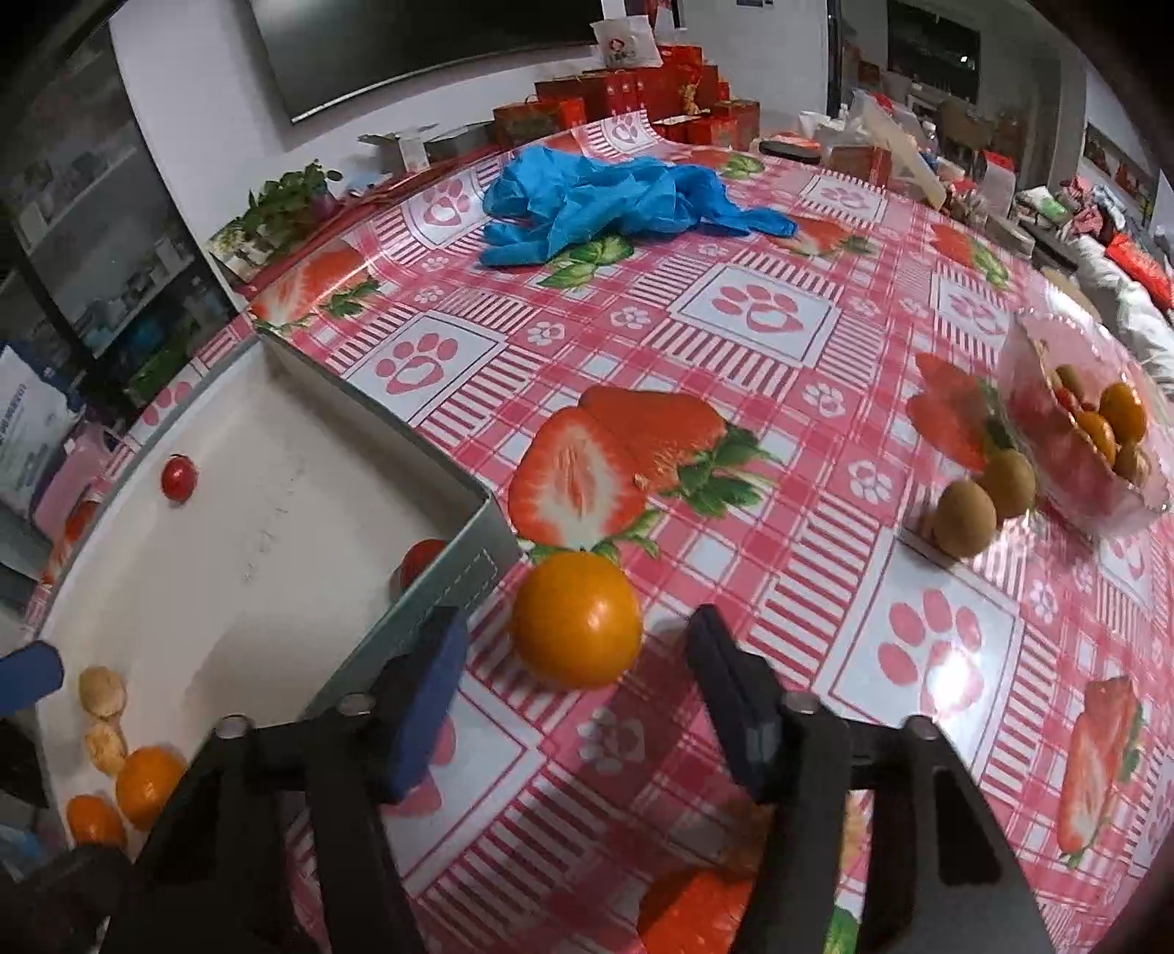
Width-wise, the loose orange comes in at 32 mm.
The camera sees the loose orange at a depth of 101 mm.
